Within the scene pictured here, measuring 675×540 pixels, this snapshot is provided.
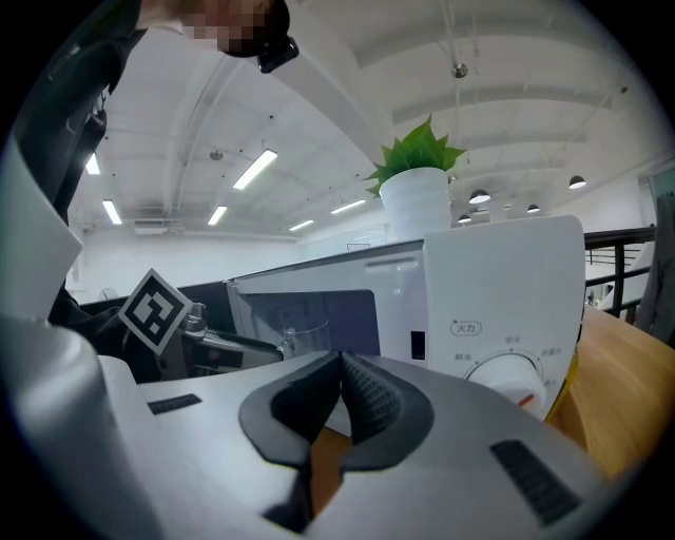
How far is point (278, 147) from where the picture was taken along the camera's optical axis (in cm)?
289.2

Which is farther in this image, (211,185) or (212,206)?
(212,206)

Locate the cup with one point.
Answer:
(299, 340)

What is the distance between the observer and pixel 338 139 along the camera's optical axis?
2978 mm

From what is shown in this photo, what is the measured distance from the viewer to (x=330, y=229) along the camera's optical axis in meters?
6.751

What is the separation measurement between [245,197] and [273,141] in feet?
8.587

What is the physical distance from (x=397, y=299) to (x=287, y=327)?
1.245ft

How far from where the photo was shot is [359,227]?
20.594 feet

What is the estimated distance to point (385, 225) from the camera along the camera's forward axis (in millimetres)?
5826

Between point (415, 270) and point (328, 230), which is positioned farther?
point (328, 230)

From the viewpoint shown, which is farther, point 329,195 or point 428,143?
point 329,195

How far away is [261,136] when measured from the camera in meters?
2.458

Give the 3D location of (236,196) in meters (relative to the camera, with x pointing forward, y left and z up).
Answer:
(4.385, 3.364, 2.428)

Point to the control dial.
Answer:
(508, 378)

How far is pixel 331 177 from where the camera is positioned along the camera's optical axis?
4512 mm

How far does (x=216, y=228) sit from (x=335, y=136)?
513.7 cm

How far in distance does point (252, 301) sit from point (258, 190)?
17.705ft

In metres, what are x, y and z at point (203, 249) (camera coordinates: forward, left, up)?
(4.730, 4.981, 0.802)

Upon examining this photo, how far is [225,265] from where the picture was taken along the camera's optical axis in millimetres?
5312
